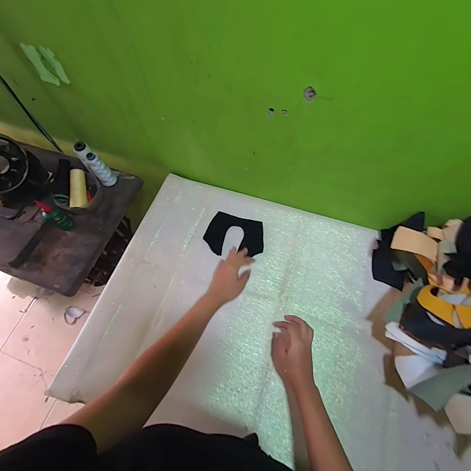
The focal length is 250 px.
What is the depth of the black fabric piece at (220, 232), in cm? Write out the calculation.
Opposite edges: (203, 236), (263, 236)
Physical size ≈ 16.4 cm
Apparent size = 263 − 203 = 60 px
Depth = focal length × physical size ÷ apparent size = 250 × 16.4 ÷ 60 = 68.3 cm
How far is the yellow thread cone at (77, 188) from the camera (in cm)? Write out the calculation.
Opposite edges: (78, 168), (78, 208)
Physical size ≈ 10.9 cm
Apparent size = 208 − 168 = 40 px
Depth = focal length × physical size ÷ apparent size = 250 × 10.9 ÷ 40 = 68.1 cm
